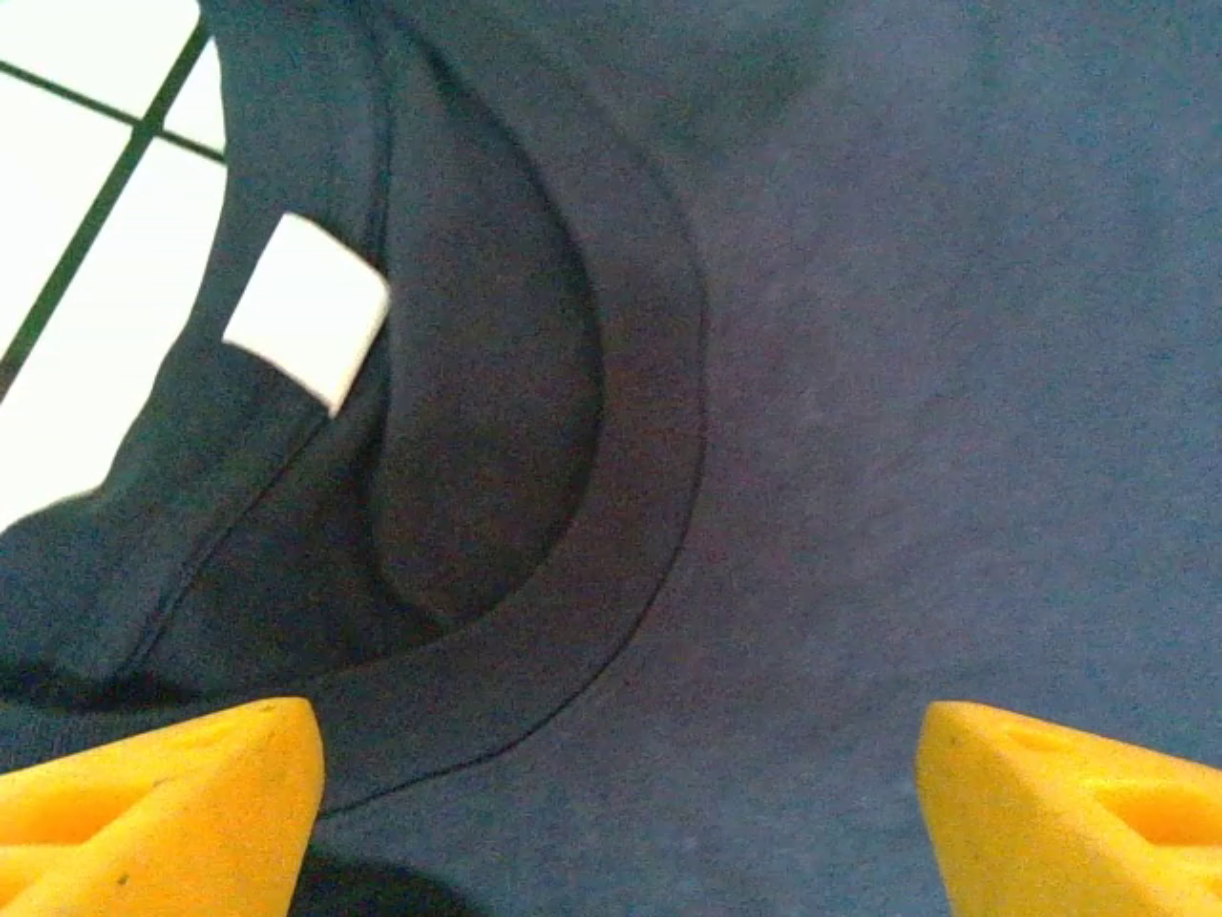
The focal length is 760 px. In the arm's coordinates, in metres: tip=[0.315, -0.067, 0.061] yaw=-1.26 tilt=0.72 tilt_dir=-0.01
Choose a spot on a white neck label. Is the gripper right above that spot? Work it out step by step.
White neck label: at (306, 335)
Where the gripper would land: (548, 703)
Offset right in the picture: about -0.048 m
Offset up in the picture: about 0.068 m
Picture right, in the arm's axes = (cos(yaw), sin(yaw)) = (cos(-1.26), sin(-1.26)) = (0.306, -0.952)
Picture up, in the arm's axes = (-sin(yaw), cos(yaw)) = (0.952, 0.306)
Move = offset right * picture right + offset up * picture up = -0.048 * (0.306, -0.952) + 0.068 * (0.952, 0.306) = (0.050, 0.067) m
Target = tip + move = (0.315, -0.067) + (0.050, 0.067) = (0.365, 0.000) m
Distance to move = sqrt(0.050^2 + 0.067^2) = 0.084 m
Lined up (within 0.02 m)? 0.084 >= 0.02, so no
